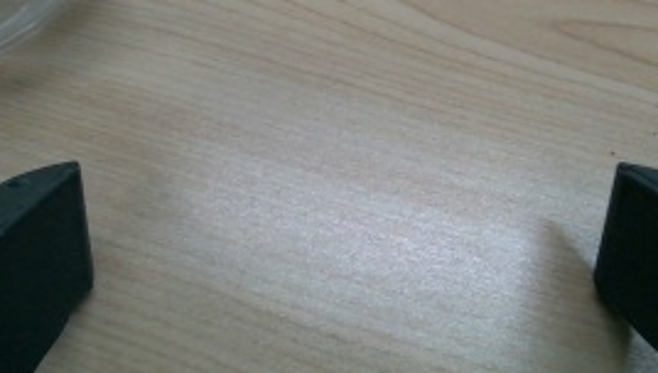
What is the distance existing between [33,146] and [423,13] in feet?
0.308

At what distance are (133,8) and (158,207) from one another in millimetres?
53

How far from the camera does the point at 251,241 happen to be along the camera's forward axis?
0.337 feet

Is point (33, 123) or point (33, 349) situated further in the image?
point (33, 123)

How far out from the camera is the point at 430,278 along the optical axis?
0.335ft

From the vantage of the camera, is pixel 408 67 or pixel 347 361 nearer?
pixel 347 361

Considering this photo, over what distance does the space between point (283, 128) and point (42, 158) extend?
0.167ft

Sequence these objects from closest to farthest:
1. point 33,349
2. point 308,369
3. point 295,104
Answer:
1. point 33,349
2. point 308,369
3. point 295,104

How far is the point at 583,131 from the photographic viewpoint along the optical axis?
4.60 inches

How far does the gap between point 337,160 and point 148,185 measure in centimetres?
3.9

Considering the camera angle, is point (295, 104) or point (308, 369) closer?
point (308, 369)

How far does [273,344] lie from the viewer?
96mm

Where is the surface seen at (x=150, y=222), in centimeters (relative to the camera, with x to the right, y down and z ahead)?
(-3.5, 0.7, 10.3)

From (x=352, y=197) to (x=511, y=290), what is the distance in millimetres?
34

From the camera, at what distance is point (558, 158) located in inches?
4.49

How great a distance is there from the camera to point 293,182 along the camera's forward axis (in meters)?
0.108

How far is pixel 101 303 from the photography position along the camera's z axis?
9.6 centimetres

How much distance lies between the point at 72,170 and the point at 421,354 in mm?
66

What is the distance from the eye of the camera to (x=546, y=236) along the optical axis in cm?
10.7

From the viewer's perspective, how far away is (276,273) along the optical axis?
101mm

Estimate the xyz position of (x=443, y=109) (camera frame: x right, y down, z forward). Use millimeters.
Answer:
(25, -17, 117)

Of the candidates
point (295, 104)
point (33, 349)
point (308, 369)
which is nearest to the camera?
point (33, 349)

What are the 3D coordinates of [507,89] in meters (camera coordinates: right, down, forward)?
(0.039, -0.022, 0.120)
